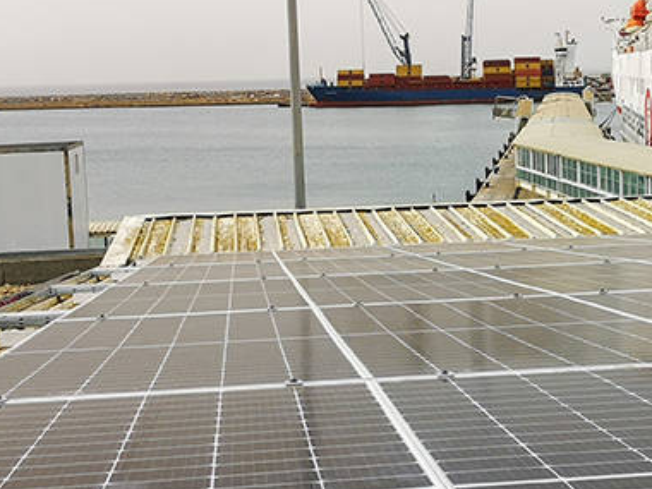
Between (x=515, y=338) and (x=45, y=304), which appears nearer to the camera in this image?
(x=515, y=338)

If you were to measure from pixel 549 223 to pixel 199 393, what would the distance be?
14029 millimetres

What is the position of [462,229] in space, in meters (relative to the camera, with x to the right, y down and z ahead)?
(2.72, -0.31, 19.53)

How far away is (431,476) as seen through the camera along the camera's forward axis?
4.66 m

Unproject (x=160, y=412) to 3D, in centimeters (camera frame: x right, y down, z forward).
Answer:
(-101, 104, 620)

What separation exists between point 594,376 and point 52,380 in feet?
12.7

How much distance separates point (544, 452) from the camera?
196 inches

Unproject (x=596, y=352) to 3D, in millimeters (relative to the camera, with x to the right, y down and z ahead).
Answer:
(2003, 801, 7219)

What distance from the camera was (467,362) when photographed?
7106mm

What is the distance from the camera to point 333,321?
363 inches

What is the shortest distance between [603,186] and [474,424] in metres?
34.6

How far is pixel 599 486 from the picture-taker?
444 cm

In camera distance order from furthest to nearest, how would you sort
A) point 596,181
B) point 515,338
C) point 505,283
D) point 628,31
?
point 628,31 → point 596,181 → point 505,283 → point 515,338

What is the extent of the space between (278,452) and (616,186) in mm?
33249

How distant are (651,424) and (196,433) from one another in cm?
253

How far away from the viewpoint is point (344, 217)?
2160 cm

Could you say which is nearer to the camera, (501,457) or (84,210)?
(501,457)

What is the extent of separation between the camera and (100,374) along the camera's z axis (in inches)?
292

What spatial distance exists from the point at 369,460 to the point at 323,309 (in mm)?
5069

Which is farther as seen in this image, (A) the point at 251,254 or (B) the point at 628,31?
(B) the point at 628,31

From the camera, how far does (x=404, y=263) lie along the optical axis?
14.2 metres

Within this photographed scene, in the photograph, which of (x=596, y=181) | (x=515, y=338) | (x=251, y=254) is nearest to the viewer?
(x=515, y=338)

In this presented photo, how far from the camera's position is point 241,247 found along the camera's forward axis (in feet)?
60.8
